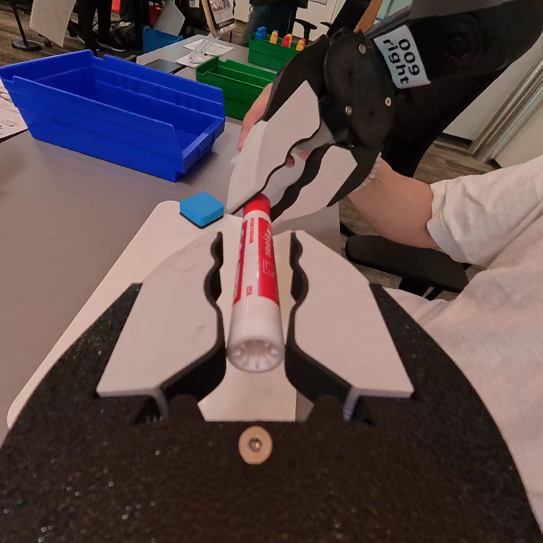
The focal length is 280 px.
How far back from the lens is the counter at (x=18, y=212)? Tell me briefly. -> The counter at (x=18, y=212) lies at roughly 13.2 inches from the camera.
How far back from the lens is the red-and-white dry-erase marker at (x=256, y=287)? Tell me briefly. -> The red-and-white dry-erase marker at (x=256, y=287) lies at roughly 3.8 inches from the camera.
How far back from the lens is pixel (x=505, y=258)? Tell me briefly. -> Pixel (x=505, y=258) lies at roughly 13.0 inches from the camera.
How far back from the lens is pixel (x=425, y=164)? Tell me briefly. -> Pixel (x=425, y=164) lies at roughly 111.8 inches from the camera.
